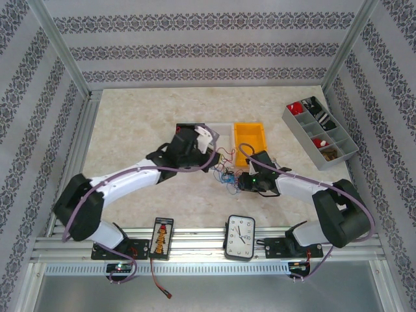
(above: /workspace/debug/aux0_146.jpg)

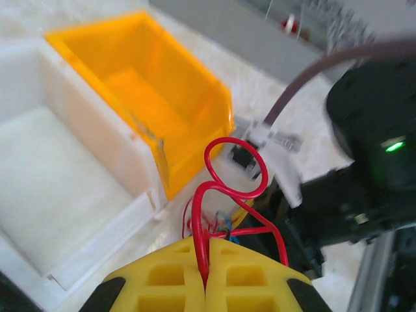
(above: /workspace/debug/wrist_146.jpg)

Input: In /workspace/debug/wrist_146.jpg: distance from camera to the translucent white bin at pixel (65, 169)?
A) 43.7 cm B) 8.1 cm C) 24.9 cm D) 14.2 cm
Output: C
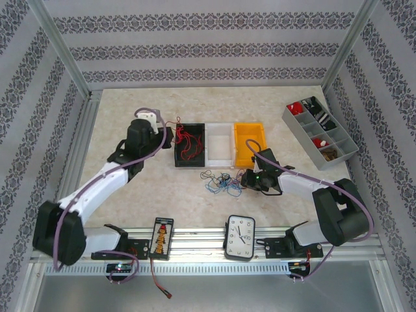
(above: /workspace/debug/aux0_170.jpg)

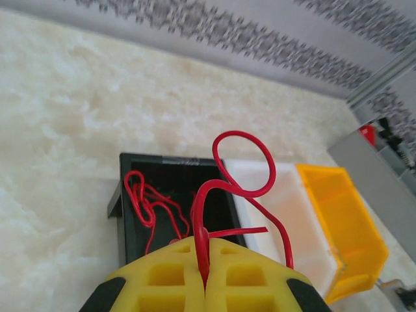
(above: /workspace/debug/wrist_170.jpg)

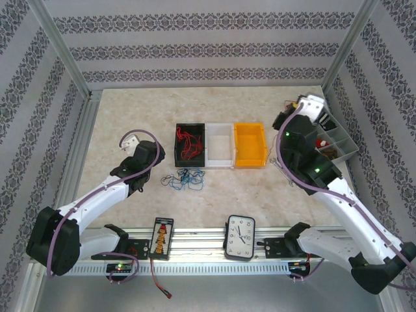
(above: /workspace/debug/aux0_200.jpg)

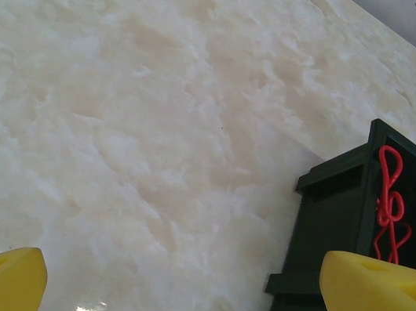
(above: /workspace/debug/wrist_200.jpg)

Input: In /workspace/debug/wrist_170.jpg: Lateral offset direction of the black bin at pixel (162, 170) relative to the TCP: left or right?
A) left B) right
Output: A
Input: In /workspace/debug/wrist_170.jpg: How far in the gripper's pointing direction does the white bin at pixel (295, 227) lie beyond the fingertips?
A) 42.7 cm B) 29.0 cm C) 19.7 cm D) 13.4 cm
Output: C
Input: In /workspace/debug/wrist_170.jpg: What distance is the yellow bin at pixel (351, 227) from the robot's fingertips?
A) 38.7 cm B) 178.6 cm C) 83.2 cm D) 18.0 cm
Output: A
